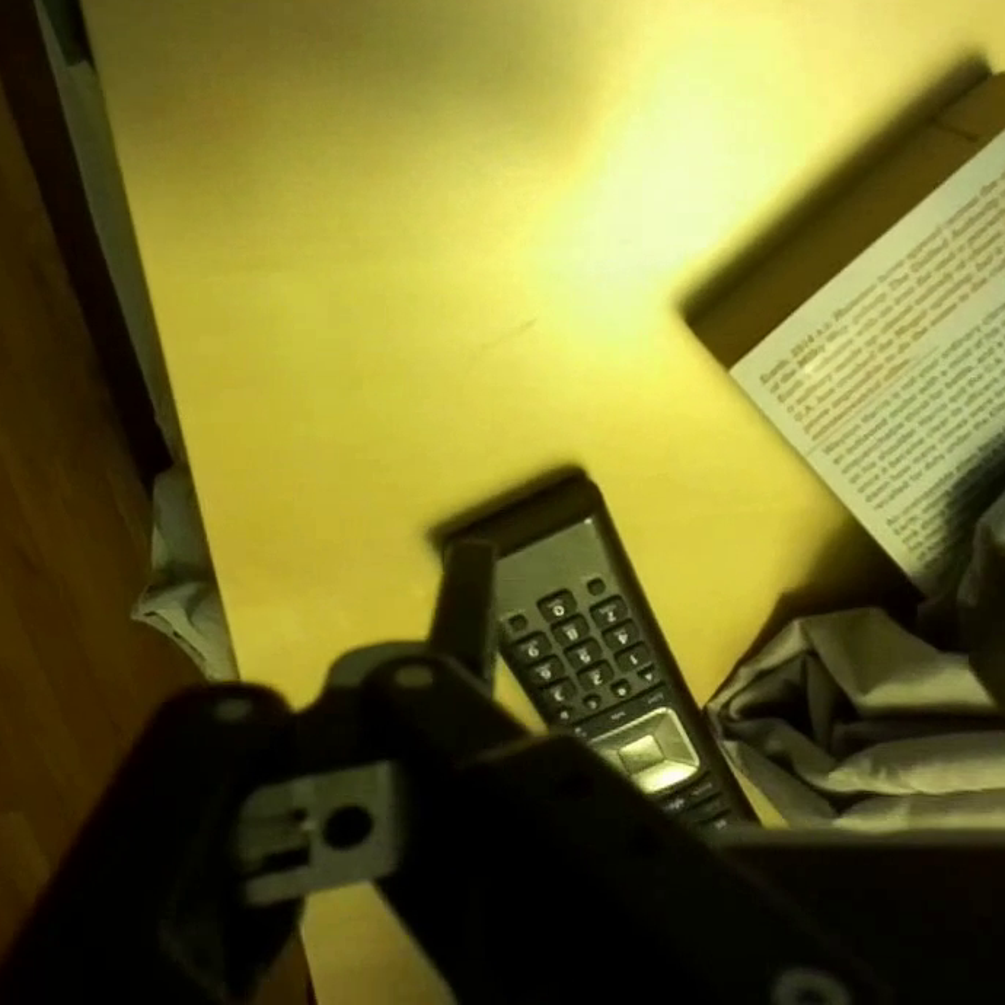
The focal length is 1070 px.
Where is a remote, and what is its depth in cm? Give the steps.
Pixel: (580, 643)
Opposite edges: (535, 707), (665, 645)
Size in the image = √((665 - 535)² + (707 - 645)²) = 144 px
Real size ≈ 4.5 cm
Distance = focal length · real size / size in the image = 1070 · 4.5 / 144 = 33.4 cm
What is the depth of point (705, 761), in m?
0.36
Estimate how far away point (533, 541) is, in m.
0.31
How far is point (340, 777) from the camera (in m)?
0.11
